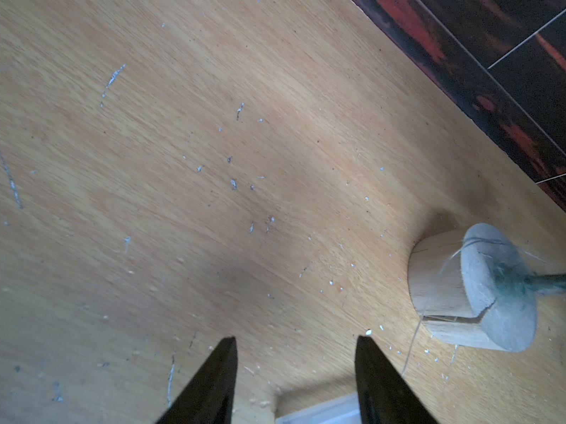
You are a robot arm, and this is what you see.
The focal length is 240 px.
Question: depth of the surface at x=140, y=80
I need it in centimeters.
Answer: From the viewpoint of this photo, the surface at x=140, y=80 is 17.5 cm away.

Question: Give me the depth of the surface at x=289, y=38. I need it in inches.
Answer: The surface at x=289, y=38 sits 9.8 in from the camera.

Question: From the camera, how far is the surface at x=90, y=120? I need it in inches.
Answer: The distance from the camera to the surface at x=90, y=120 is 6.1 in.

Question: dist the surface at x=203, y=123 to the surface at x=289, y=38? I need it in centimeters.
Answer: The estimated distance from the surface at x=289, y=38 to the surface at x=203, y=123 is 14.2 cm.

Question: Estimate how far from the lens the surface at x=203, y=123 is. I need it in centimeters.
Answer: From where the picture was taken, the surface at x=203, y=123 is about 18.4 cm away.

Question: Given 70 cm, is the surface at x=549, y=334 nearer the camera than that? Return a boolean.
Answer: true

